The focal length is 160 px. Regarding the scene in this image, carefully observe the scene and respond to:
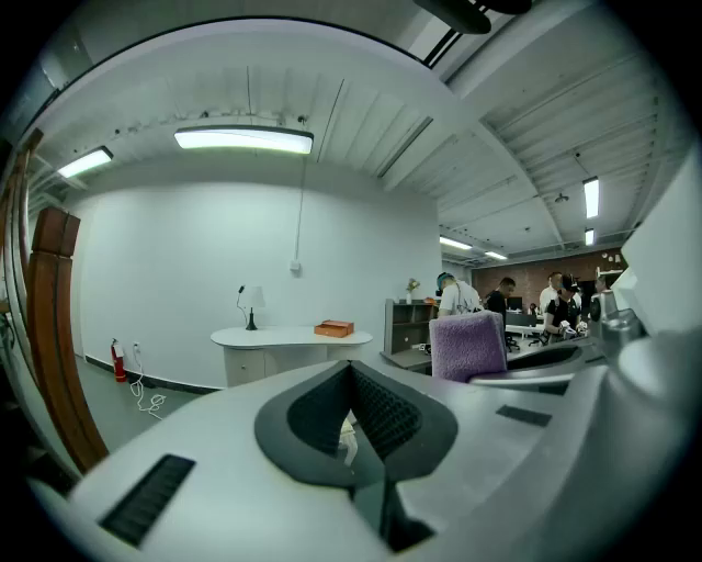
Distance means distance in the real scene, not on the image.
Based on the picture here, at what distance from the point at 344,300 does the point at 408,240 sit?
111.4 centimetres

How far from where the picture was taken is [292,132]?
0.978m

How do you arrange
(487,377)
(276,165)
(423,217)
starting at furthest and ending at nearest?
(423,217), (276,165), (487,377)

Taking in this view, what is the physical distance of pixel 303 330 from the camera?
1.369 meters

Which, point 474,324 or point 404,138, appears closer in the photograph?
point 474,324

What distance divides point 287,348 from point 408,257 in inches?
67.34

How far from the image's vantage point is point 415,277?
6.569 ft

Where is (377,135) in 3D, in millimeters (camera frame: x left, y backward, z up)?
(-299, -1346, 1485)

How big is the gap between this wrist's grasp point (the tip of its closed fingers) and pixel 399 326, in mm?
1877

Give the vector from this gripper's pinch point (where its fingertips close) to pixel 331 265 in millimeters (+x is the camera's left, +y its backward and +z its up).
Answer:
(177, -1561, 223)

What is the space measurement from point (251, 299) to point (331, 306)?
0.756m

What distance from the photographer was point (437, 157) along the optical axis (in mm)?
1495

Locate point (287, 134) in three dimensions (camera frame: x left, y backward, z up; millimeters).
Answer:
(459, -971, 1121)

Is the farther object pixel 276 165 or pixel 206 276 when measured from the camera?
pixel 276 165

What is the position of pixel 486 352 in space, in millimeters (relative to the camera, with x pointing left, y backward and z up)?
(-103, -97, -53)

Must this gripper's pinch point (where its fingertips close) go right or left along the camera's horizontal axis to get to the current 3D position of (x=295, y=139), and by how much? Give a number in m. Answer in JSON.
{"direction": "left", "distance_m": 0.422}

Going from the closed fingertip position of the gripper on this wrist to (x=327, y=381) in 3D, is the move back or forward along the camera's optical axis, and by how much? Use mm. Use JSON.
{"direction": "back", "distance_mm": 25}

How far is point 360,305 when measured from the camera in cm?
174.9

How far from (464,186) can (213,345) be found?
3.547 meters

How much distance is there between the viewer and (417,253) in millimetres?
2040

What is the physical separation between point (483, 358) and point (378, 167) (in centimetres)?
226.9

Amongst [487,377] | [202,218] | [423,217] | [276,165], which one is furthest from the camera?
[423,217]

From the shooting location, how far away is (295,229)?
157.0 centimetres

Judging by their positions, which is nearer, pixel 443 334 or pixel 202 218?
pixel 443 334

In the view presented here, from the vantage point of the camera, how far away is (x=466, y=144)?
1.225 meters

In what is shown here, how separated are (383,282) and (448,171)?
5.408 feet

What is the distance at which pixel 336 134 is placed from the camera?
1344mm
